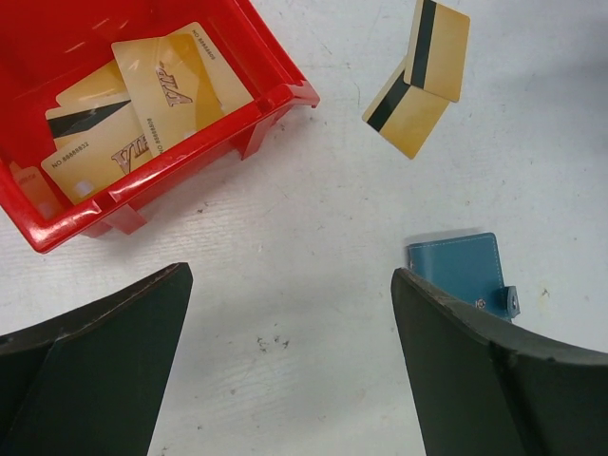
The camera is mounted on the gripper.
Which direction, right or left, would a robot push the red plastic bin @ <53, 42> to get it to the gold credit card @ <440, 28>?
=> Right
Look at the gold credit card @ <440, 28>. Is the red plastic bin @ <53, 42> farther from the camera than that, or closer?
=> Closer
